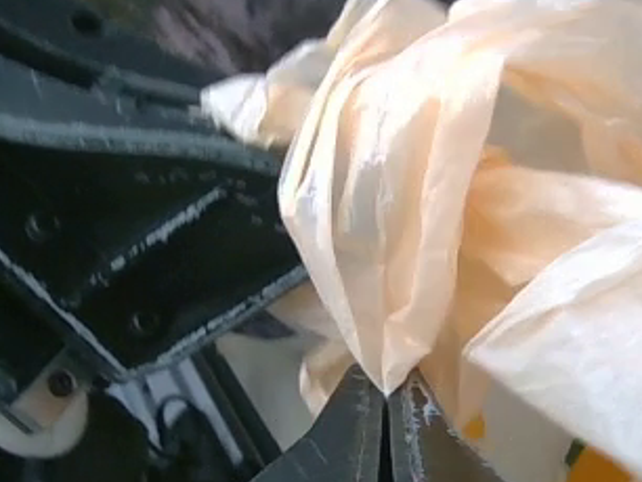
Q1. Tell me which of point (311, 30) and point (208, 135) sits nearer to the lens. Tell me briefly.
A1. Point (208, 135) is nearer the lens.

Q2. Tell me which of point (198, 235) and point (317, 177) sits nearer to the lens. Tell me briefly.
A2. Point (317, 177) is nearer the lens.

Q3. Distance of point (210, 309) relative to point (76, 189)? Tell me briefly.
A3. 36 mm or so.

Q4. Is point (231, 315) less than 410 mm from the camera? Return a boolean.
A4. True

Q5. Depth of point (210, 309) from the viewer? Tell me briefly.
A5. 175 mm or so.

Q6. What's the camera depth reading for point (76, 189)? Tell me briefly.
A6. Point (76, 189) sits about 171 mm away.

Q7. Point (198, 235) is how far from point (231, 315)? Tell me briefly.
A7. About 18 mm, straight-line.

